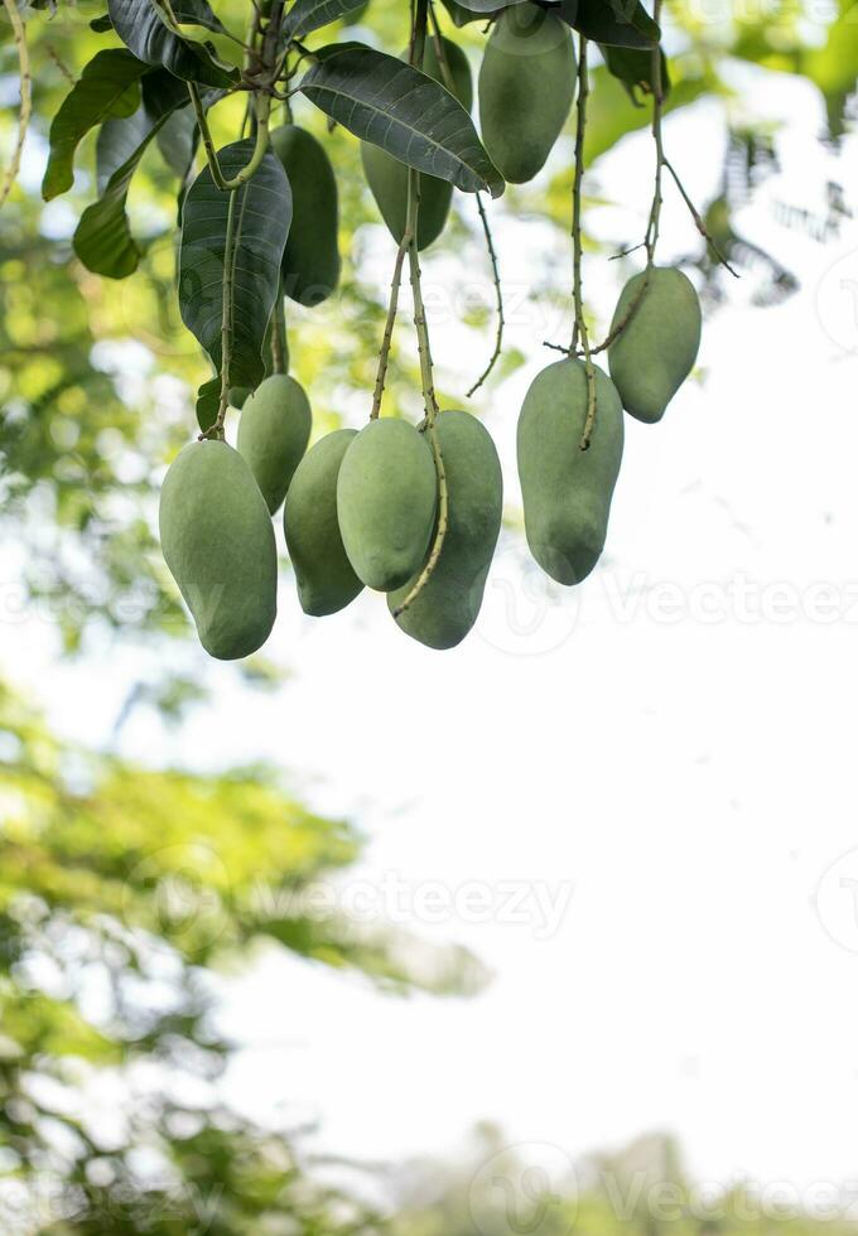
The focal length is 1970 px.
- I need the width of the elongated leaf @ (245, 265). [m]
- About 0.05 m.
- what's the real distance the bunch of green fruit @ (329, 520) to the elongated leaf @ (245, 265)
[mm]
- About 151 mm.
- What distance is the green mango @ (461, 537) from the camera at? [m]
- About 1.00 m.
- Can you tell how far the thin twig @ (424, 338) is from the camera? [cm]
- About 102 cm.
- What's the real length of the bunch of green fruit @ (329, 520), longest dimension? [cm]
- About 17 cm.
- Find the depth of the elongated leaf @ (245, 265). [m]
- About 1.07 m.
